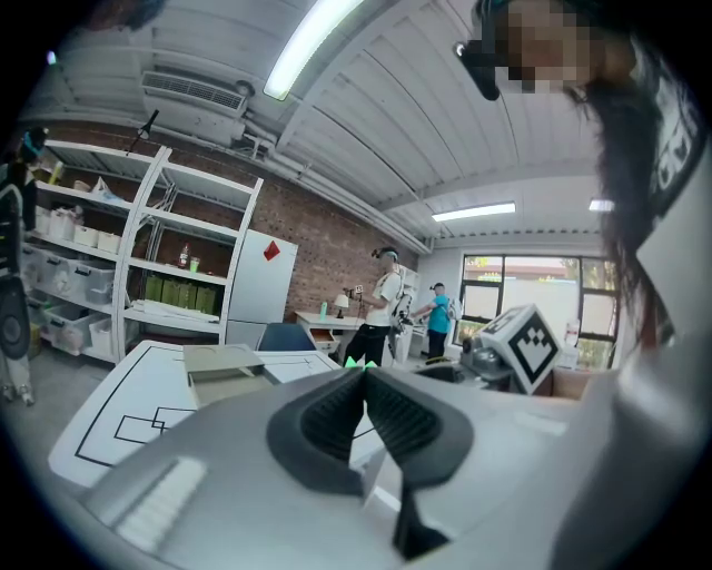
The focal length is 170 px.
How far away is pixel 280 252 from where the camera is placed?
1.544 metres

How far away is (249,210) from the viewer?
127.5 centimetres

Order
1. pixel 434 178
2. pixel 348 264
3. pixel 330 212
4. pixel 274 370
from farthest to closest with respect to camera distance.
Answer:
1. pixel 348 264
2. pixel 330 212
3. pixel 434 178
4. pixel 274 370

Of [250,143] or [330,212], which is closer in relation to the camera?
[250,143]

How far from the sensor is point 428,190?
218.4cm

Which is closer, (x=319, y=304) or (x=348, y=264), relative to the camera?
(x=319, y=304)

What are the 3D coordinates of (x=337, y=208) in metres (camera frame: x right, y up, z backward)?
(-0.361, 1.268, -2.636)

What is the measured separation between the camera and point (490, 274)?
10.462 ft

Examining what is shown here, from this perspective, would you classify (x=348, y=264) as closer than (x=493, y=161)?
No

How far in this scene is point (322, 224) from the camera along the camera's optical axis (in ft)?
8.144

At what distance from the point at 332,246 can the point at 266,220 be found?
1.054 m

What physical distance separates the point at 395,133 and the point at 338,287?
228.0cm

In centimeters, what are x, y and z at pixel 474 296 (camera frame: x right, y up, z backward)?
(264.4, -27.4, -341.3)

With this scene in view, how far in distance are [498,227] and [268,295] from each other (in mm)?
3995

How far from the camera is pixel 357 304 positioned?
3.045m

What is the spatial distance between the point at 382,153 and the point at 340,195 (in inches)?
32.11

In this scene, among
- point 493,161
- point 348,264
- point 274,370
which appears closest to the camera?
point 274,370

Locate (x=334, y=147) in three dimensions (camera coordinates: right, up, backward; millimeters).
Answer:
(-319, 1752, -1776)

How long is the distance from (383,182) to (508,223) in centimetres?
242.5

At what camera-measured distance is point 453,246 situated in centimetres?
358.9

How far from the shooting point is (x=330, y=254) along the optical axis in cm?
262.9

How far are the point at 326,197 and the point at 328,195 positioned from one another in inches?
2.62

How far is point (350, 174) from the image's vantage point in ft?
7.464
